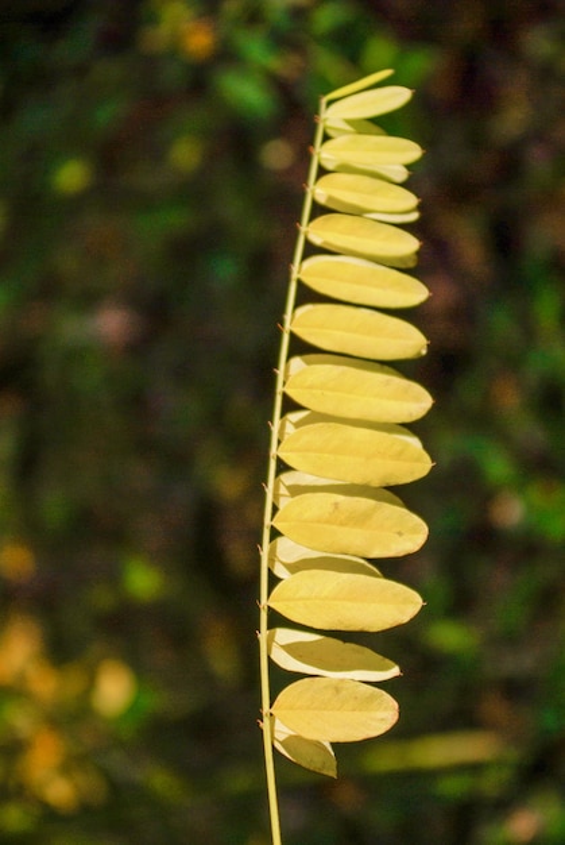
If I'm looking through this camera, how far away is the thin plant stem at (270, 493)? The estimated depth of the thin plant stem at (270, 493) from the camera is 33.7 centimeters.
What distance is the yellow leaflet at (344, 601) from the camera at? Looking through the camera, the yellow leaflet at (344, 601) is about 33.5 centimeters away.
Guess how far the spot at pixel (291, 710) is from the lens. The camera is separated from the spot at pixel (291, 710) by 33.4 centimeters.
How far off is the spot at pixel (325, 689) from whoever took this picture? In this image, the depth of the spot at pixel (325, 689) is roughly 33.2 centimeters.
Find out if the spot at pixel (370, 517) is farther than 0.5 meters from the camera No.
